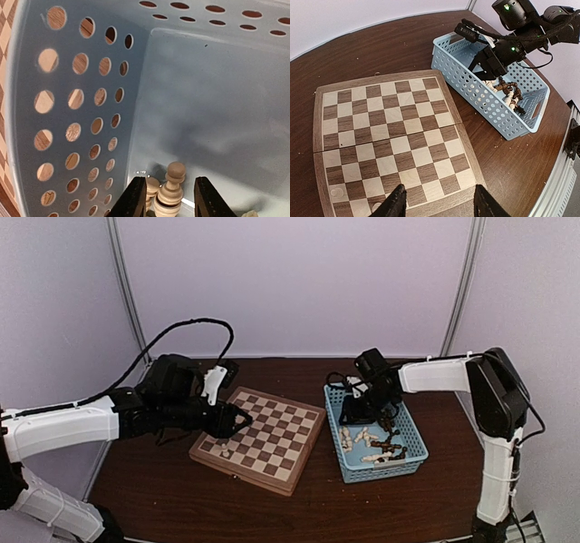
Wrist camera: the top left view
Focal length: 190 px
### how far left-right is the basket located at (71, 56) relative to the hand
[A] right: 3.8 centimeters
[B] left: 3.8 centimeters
B

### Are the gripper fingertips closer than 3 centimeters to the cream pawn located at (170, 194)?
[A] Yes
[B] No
A

